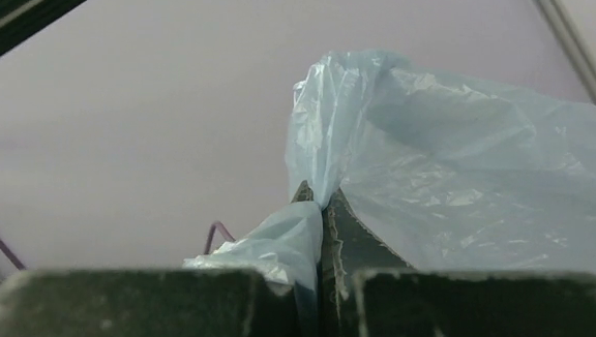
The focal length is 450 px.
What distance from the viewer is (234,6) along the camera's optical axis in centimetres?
69.8

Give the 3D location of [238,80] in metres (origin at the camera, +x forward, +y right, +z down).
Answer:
(0.718, -0.094, -0.143)

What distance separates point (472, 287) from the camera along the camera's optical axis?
3.2cm

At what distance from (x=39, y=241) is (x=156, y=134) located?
238 millimetres

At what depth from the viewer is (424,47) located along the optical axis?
76.4 cm

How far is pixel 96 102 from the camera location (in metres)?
0.69

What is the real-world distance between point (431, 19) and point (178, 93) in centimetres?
44.9

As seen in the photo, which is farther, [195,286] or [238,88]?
[238,88]

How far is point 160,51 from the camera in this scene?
2.271ft

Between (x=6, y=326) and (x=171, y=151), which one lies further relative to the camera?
(x=171, y=151)

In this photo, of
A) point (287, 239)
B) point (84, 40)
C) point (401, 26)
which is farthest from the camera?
point (401, 26)

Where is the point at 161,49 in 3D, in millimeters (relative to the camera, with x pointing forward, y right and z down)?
(692, -209, -185)

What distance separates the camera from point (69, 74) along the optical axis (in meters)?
0.68

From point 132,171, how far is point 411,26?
0.52 meters

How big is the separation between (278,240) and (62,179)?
2.306ft

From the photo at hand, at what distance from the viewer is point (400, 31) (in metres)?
0.75

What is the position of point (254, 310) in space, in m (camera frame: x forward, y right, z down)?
(0.036, -0.003, 0.011)

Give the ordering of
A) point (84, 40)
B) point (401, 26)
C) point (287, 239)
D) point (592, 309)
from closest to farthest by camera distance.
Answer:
1. point (592, 309)
2. point (287, 239)
3. point (84, 40)
4. point (401, 26)

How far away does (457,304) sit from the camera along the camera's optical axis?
0.03 metres

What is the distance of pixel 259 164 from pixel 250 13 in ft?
0.80

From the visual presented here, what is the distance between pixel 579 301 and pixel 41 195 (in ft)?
2.57

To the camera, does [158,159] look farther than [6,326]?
Yes

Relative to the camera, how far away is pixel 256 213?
0.76 meters
